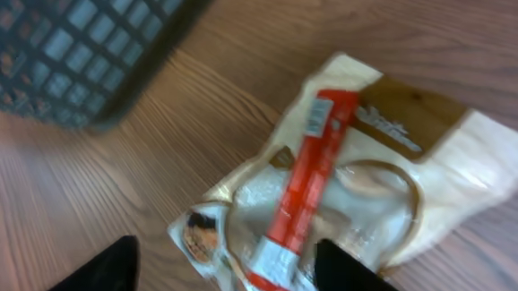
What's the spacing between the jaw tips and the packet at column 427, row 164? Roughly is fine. I'd put it at 16 centimeters.
